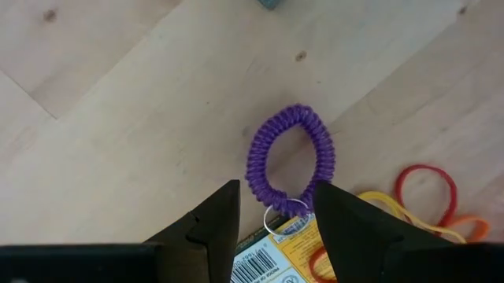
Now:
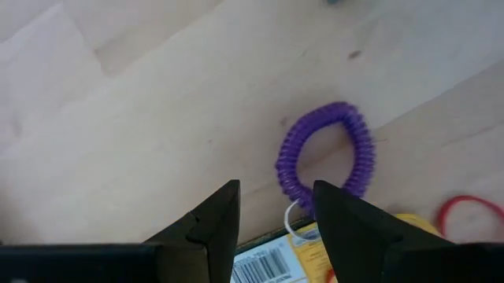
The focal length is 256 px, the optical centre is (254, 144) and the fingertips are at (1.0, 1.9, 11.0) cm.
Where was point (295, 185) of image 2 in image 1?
[268, 192]
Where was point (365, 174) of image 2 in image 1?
[327, 169]
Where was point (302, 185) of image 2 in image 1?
[275, 190]
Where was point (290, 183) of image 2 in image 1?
[263, 191]
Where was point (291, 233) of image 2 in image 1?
[271, 233]
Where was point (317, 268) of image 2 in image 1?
[301, 256]
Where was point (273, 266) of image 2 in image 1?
[261, 263]
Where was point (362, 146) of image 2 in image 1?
[322, 143]
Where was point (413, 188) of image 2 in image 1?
[371, 167]
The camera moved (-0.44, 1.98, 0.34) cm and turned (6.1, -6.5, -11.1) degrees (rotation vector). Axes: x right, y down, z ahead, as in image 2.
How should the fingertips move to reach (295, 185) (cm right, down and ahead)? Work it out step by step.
Match in image 1: (268, 192)
Lens distortion: small
Without the rotation = (268, 192) rotated by (-6.1, 6.5, 11.1) degrees = (285, 226)
Parallax in y = 226 - 185 = 41 px
Pixels from centre = 226 - 144 = 82 px
Depth = (focal length × move down - pixels from centre × move ahead) / parallax = (256 × 1.98 - 82 × 0.34) / 41 = (506.88 - 27.88) / 41 = 479 / 41 = 11.7 cm
Right of the camera = (x - centre x) × depth / focal length = (295 - 254) × 11.7 / 256 = 1.9 cm
Down from the camera = (y - centre y) × depth / focal length = (185 - 144) × 11.7 / 256 = 1.9 cm
Offset = (right, down, depth) - fingertips = (1.9, 1.9, 11.7) - (1.0, 1.9, 11.0) = (0.9, 0.0, 0.7) cm
Between the fingers? maybe
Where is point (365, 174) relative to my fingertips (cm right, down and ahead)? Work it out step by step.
Match in image 1: (327, 169)
Lens distortion: small
Without the rotation = (327, 169) rotated by (-6.1, 6.5, 11.1) degrees = (352, 216)
Parallax in y = 216 - 174 = 42 px
Pixels from centre = 216 - 144 = 72 px
Depth = (focal length × move down - pixels from centre × move ahead) / parallax = (256 × 1.98 - 72 × 0.34) / 42 = (506.88 - 24.48) / 42 = 482.4 / 42 = 11.5 cm
Right of the camera = (x - centre x) × depth / focal length = (365 - 254) × 11.5 / 256 = 5.0 cm
Down from the camera = (y - centre y) × depth / focal length = (174 - 144) × 11.5 / 256 = 1.3 cm
Offset = (right, down, depth) - fingertips = (5.0, 1.3, 11.5) - (1.0, 1.9, 11.0) = (4.0, -0.6, 0.5) cm
Between the fingers? maybe
